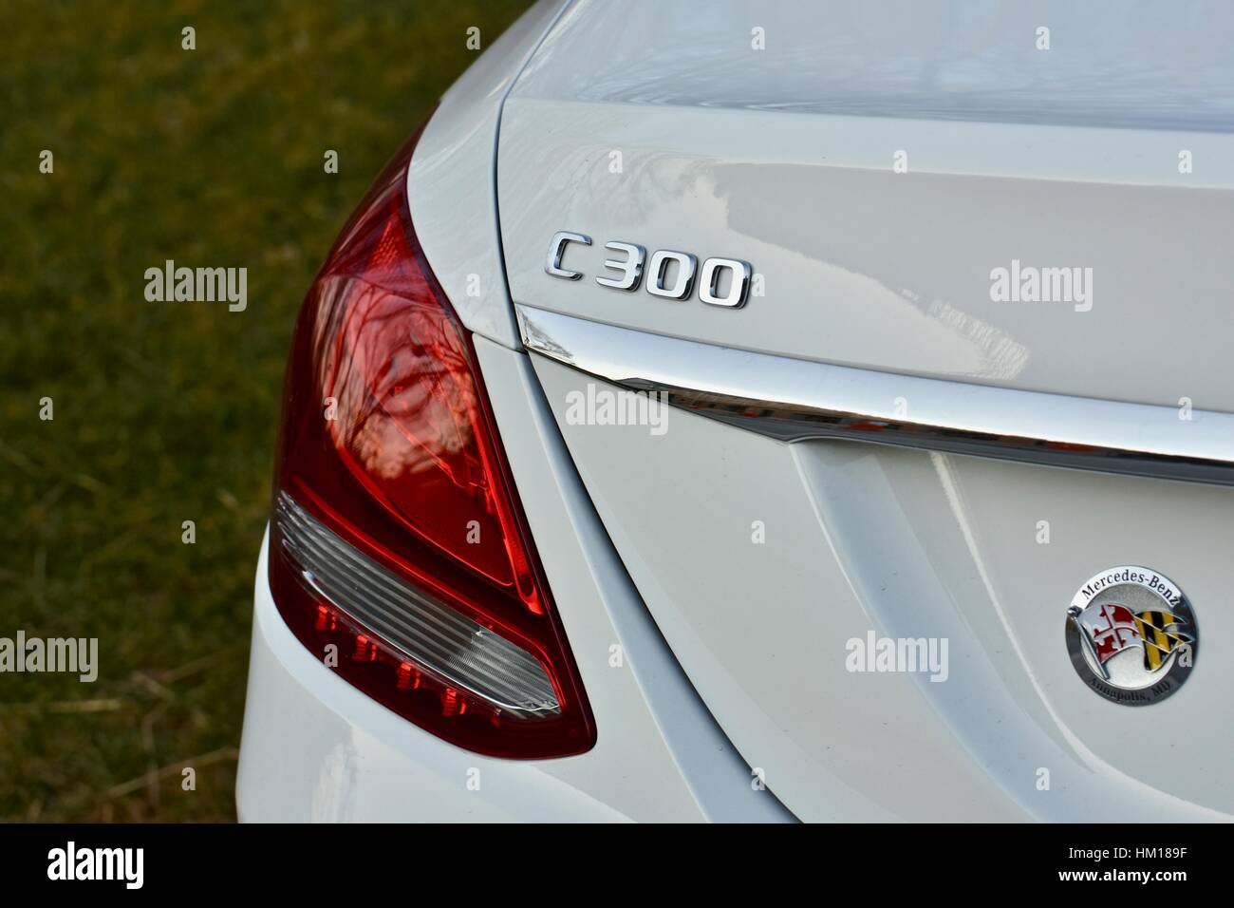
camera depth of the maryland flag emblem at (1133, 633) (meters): 1.04
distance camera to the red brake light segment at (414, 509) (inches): 46
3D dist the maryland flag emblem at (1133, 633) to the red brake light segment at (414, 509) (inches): 16
